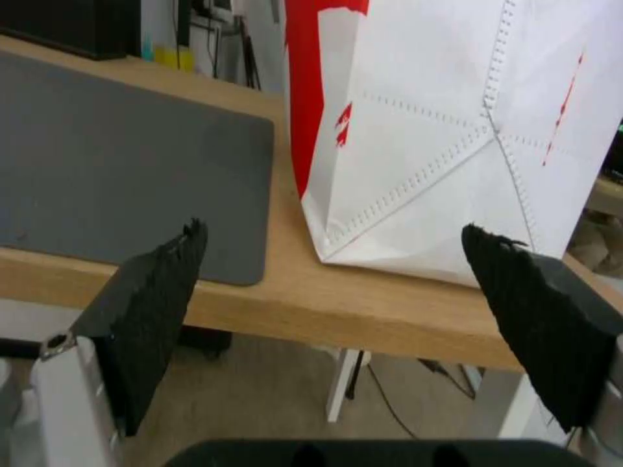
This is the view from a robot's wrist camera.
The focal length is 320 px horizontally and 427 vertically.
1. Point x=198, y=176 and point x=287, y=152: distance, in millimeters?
Roughly 159 millimeters.
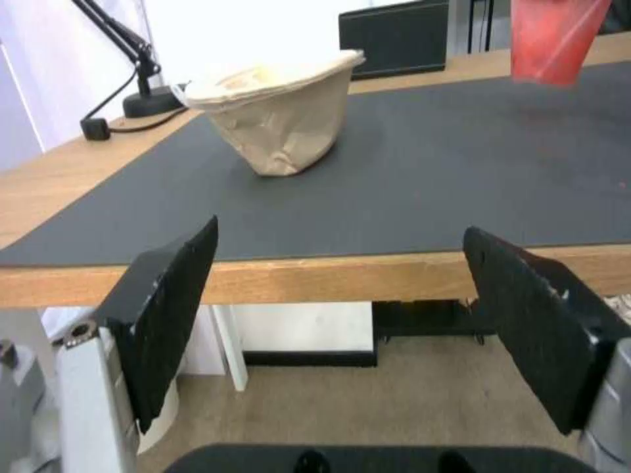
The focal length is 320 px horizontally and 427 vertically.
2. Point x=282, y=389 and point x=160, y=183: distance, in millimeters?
Roughly 914 millimeters.
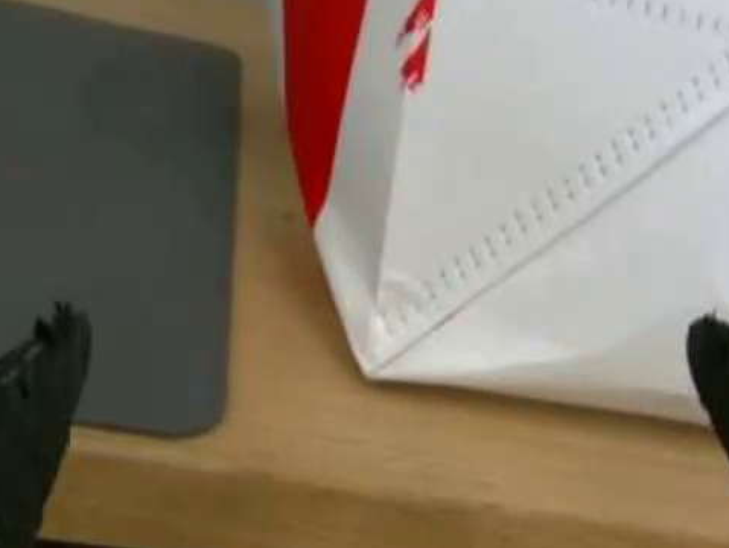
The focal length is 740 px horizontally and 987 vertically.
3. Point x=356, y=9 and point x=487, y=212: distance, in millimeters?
Roughly 59 millimeters.
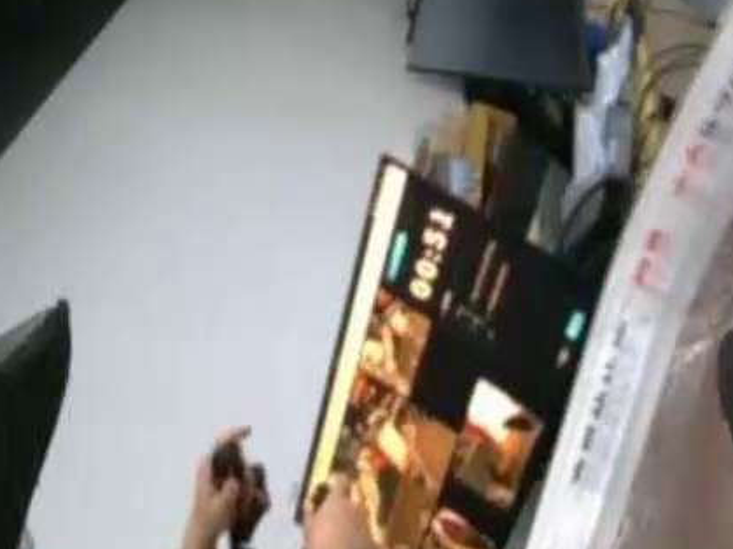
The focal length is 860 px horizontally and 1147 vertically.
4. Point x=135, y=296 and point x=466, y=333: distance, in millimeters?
Roughly 3107 millimeters.
